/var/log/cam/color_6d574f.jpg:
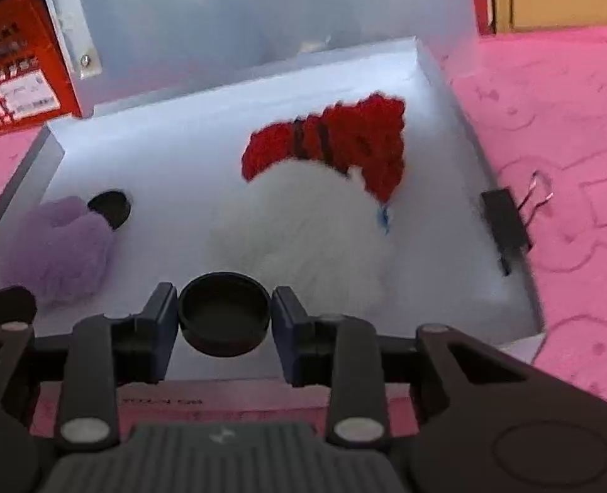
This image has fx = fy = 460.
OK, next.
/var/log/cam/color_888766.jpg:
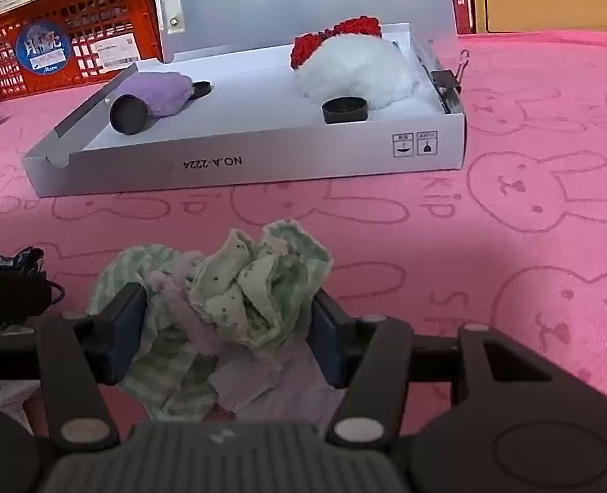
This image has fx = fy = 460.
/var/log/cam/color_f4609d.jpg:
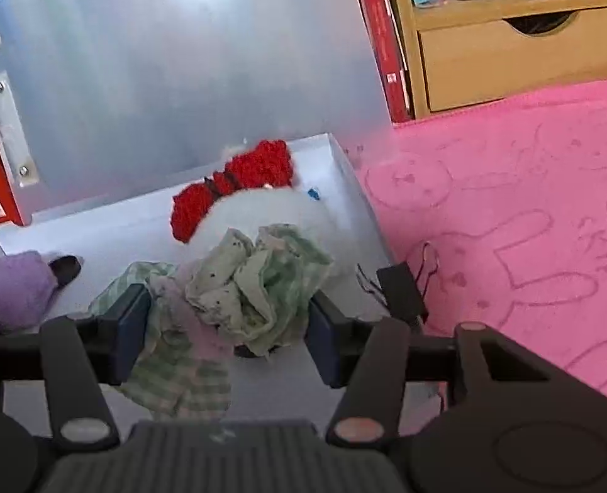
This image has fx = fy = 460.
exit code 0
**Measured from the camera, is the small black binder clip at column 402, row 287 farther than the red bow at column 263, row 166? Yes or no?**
no

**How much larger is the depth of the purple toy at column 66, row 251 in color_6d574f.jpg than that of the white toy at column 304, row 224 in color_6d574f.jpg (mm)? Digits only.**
37

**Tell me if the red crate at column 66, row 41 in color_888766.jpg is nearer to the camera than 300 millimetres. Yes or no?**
no

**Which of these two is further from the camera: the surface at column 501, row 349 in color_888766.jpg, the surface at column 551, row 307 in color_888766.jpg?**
surface at column 551, row 307 in color_888766.jpg

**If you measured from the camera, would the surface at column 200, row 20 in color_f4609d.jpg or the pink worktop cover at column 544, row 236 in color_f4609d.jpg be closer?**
pink worktop cover at column 544, row 236 in color_f4609d.jpg

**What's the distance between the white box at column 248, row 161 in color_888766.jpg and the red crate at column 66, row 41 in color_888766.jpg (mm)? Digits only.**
423

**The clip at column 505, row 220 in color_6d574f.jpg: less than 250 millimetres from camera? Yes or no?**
yes

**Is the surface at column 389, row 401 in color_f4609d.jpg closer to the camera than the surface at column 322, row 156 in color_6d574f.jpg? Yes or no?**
yes

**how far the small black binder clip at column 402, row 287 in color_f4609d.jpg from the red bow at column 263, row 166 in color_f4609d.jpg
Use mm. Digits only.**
132

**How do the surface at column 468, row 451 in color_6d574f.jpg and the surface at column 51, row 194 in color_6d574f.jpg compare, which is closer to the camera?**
surface at column 468, row 451 in color_6d574f.jpg

